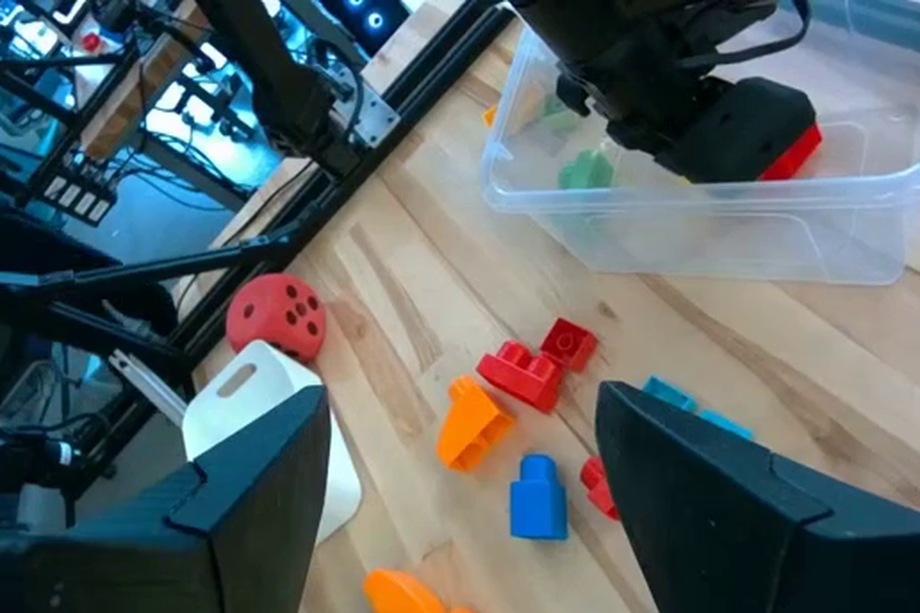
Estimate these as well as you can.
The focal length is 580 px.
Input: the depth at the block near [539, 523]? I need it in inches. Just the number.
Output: 16.0
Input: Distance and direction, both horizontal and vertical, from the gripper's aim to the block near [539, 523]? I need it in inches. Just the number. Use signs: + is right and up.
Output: [+2.9, -8.7]
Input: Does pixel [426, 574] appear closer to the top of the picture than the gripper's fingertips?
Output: no
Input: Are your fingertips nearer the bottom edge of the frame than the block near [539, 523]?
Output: no
